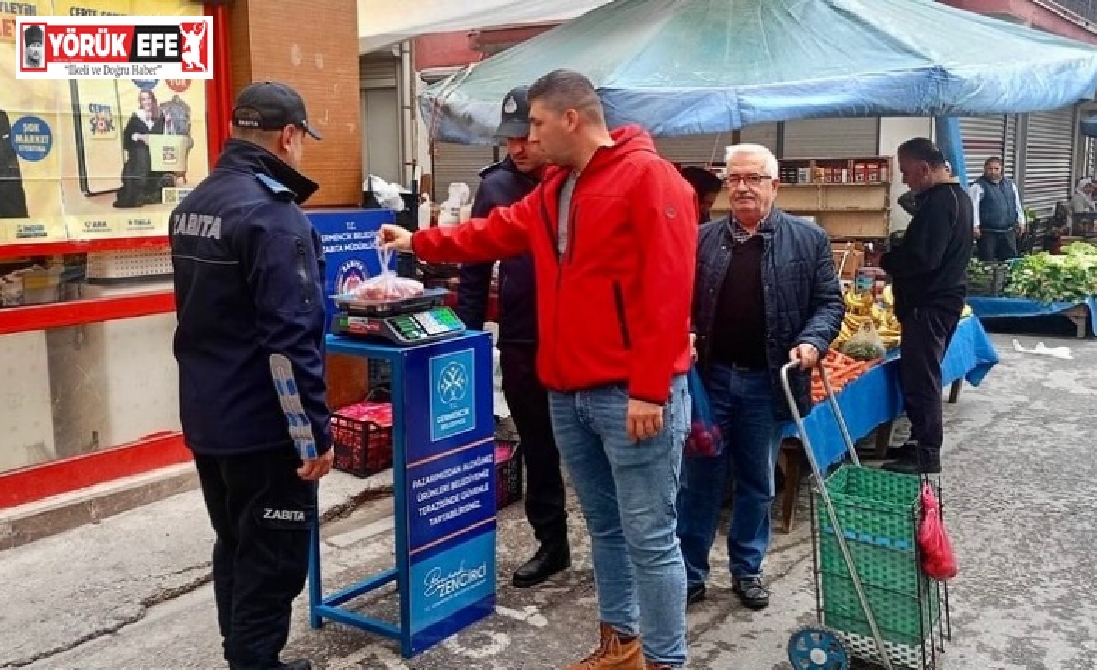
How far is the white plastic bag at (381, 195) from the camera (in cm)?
630.9
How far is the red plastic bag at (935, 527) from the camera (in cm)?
330.7
